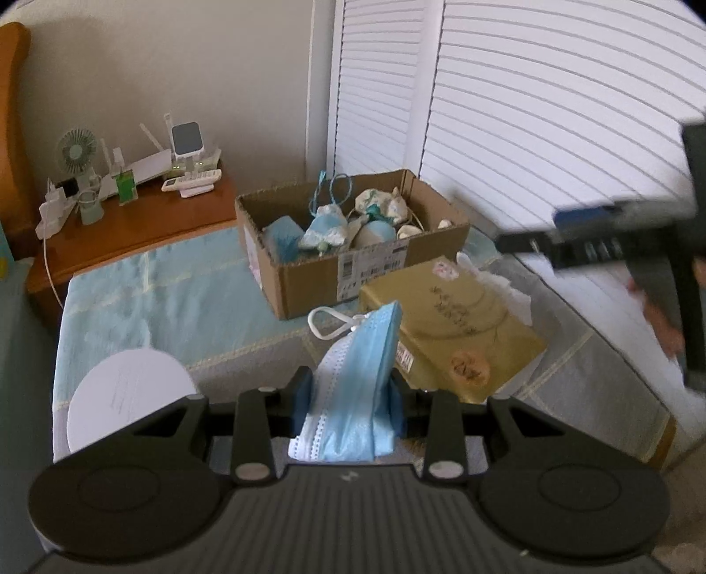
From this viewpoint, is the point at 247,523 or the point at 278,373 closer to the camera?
the point at 247,523

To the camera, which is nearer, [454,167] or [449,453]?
[449,453]

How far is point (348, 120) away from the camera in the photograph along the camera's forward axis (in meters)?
0.794

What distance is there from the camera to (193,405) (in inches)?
3.30

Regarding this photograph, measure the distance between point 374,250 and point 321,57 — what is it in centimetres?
78.7

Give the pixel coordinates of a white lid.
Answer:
(128,402)

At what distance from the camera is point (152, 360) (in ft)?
0.593

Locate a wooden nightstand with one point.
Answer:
(133, 230)

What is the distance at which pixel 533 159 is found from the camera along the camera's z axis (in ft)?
1.154

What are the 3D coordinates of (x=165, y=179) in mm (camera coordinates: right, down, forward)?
(-447, -284, 674)

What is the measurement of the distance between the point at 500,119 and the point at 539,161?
3.37 inches

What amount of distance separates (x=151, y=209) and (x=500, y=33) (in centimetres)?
68.8

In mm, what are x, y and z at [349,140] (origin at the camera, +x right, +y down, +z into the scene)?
(-1, -424, 826)

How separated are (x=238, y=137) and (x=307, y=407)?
0.908m

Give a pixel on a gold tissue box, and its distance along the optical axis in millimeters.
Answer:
(455, 327), 229 millimeters

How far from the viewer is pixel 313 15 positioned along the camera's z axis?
25.95 inches

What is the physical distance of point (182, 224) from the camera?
1.733 ft

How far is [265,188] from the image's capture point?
97.0 centimetres

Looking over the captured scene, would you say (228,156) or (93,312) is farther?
(228,156)

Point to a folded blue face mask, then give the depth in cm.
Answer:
(358, 380), 13.1 cm

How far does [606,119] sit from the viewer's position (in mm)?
237
